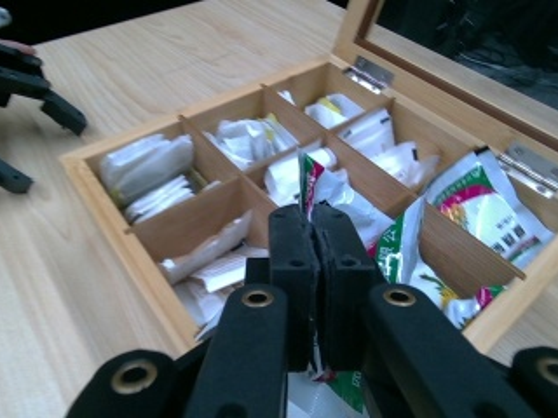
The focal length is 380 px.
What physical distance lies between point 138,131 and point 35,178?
0.138 metres

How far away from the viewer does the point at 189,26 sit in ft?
1.669

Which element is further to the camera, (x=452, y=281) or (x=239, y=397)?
(x=452, y=281)

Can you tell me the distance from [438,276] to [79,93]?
0.389m

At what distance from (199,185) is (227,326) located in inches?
8.22

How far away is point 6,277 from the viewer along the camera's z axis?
0.835 feet

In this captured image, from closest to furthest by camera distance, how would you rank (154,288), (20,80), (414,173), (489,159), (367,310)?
(367,310) → (154,288) → (489,159) → (414,173) → (20,80)

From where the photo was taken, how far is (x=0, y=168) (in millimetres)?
281

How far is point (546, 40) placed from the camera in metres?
1.454

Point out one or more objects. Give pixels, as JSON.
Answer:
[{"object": "green-and-white sachet", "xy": [307, 182]}]

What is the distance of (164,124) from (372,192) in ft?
0.466

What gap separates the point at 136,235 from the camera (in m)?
0.196

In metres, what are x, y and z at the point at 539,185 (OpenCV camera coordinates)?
(0.158, -0.014, 0.231)

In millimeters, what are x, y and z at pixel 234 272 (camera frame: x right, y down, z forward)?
(-23, 34, 200)

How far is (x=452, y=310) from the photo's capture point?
18.4 centimetres

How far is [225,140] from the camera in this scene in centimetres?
25.8

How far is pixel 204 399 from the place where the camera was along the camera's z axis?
4.9 centimetres

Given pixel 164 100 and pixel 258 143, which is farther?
pixel 164 100
